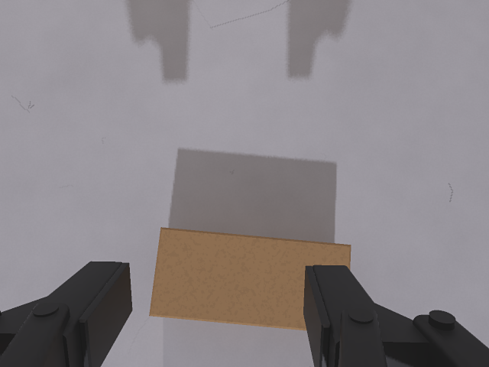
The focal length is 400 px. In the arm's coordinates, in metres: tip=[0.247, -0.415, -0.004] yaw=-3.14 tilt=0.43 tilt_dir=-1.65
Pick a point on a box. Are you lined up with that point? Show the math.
Box: at (236, 277)
Where the gripper would land: (223, 280)
Gap right in the image ≈ 0.005 m
Gap up in the image ≈ 0.002 m
Image right, in the arm's axes = (cos(yaw), sin(yaw)) = (cos(-3.14), sin(-3.14)) = (-1.000, -0.002)
Image up, in the arm's axes = (-sin(yaw), cos(yaw)) = (0.002, -1.000)
Move = gap right × image right + gap up × image up = 0.005 × (-1.000, -0.002) + 0.002 × (0.002, -1.000) = (-0.005, -0.002) m
New position = tip + move = (0.247, -0.415) + (-0.005, -0.002) = (0.242, -0.417) m
Length of the move = √((-0.005)² + (-0.002)²) = 0.005 m
Lined up (within 0.02 m)? 0.005 < 0.02, so yes
